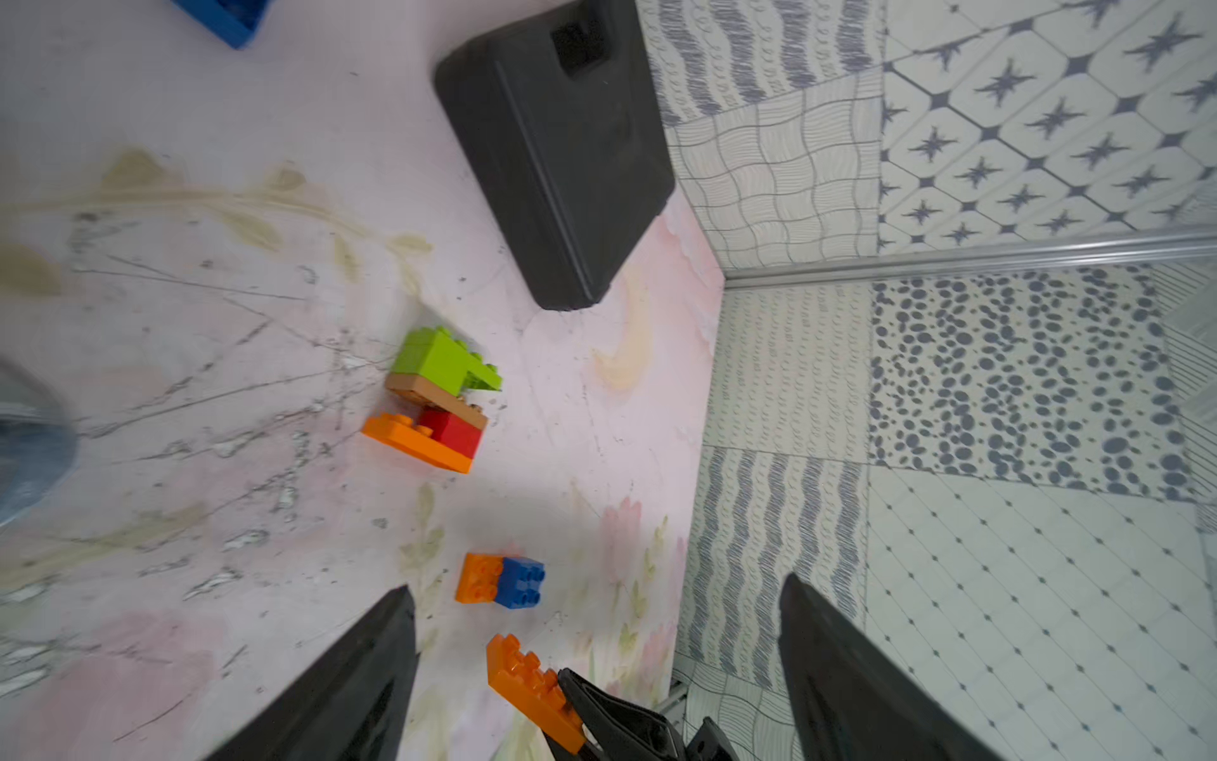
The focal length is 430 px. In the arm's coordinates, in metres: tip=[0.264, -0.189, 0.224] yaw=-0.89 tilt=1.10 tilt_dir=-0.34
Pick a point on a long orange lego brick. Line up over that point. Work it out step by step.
Long orange lego brick: at (530, 688)
Spot straight below the gripper: (222, 491)
Error right in the picture ~ 0.095 m
Error up in the picture ~ -0.104 m
Picture right, in the arm's axes = (cos(yaw), sin(yaw)) = (cos(-0.89), sin(-0.89)) = (0.629, -0.777)
Picture up, in the arm's axes = (-sin(yaw), cos(yaw)) = (0.777, 0.629)
Move = error right * picture right + error up * picture up = 0.095 * (0.629, -0.777) + (-0.104) * (0.777, 0.629) = (-0.021, -0.139) m
Target = tip + move = (0.264, -0.189) + (-0.021, -0.139) = (0.243, -0.328) m
Length of the move = sqrt((-0.021)**2 + (-0.139)**2) = 0.141 m
Lined up already (within 0.02 m)? 0.141 >= 0.02, so no
